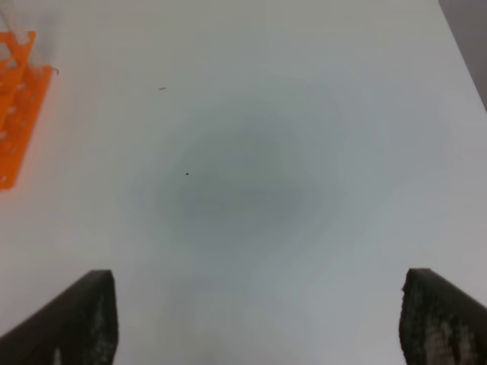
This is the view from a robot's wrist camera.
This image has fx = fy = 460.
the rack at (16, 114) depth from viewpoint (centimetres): 46.4
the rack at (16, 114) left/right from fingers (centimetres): 22.9 left
